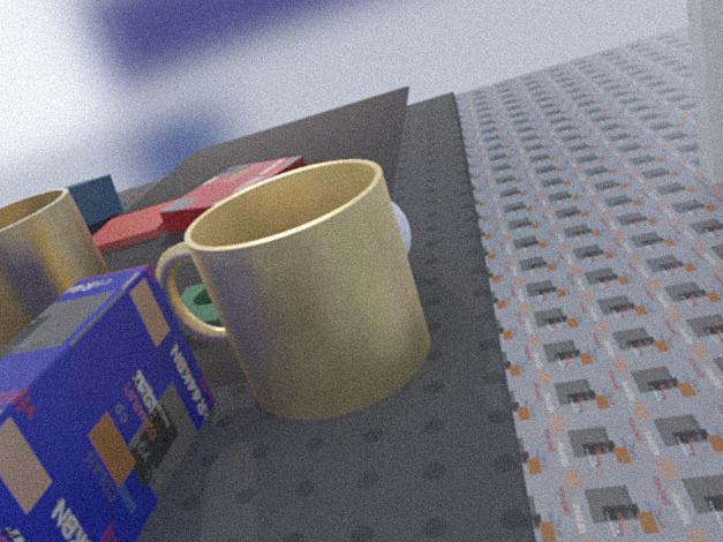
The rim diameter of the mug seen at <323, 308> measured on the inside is 88 mm.
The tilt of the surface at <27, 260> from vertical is 0°.
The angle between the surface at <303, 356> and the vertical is 1°.
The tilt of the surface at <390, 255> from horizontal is 90°.
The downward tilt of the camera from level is 24°.
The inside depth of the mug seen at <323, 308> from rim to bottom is 83 mm.
